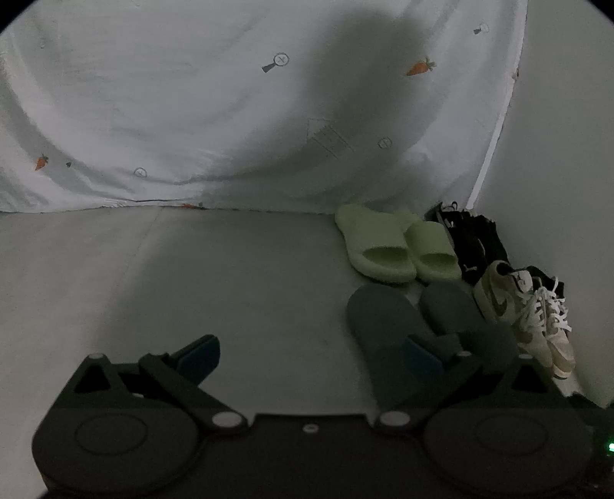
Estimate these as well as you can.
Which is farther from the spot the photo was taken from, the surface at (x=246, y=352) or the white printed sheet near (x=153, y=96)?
the white printed sheet near (x=153, y=96)
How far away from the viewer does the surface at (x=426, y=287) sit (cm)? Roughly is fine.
50 cm
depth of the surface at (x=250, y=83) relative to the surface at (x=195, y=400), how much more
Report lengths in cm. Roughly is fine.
36 cm
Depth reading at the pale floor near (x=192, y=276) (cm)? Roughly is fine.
43 cm
